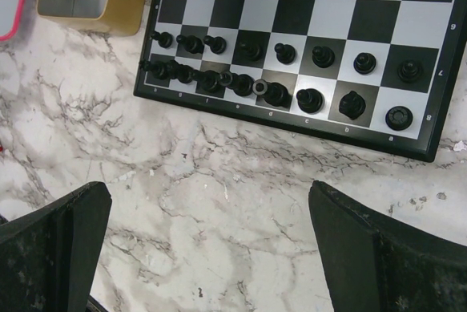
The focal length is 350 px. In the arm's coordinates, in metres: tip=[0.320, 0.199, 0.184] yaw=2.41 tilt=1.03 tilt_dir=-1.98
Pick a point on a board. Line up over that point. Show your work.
Board: at (381, 3)
Spot straight below the gripper: (307, 179)
Offset right in the image ~ 0.065 m
Offset up in the image ~ 0.131 m
Image right, in the arm's axes = (cos(yaw), sin(yaw)) = (cos(2.41), sin(2.41)) = (-0.744, 0.668)
Image up, in the arm's axes = (-sin(yaw), cos(yaw)) = (-0.668, -0.744)
Move = offset right * image right + offset up * image up = 0.065 * (-0.744, 0.668) + 0.131 * (-0.668, -0.744) = (-0.136, -0.054) m
Target = tip + move = (0.320, 0.199) + (-0.136, -0.054) = (0.184, 0.145) m
Distance to move = sqrt((-0.136)**2 + (-0.054)**2) = 0.146 m
Lined up to begin with (within 0.02 m)? 0.146 >= 0.02, so no
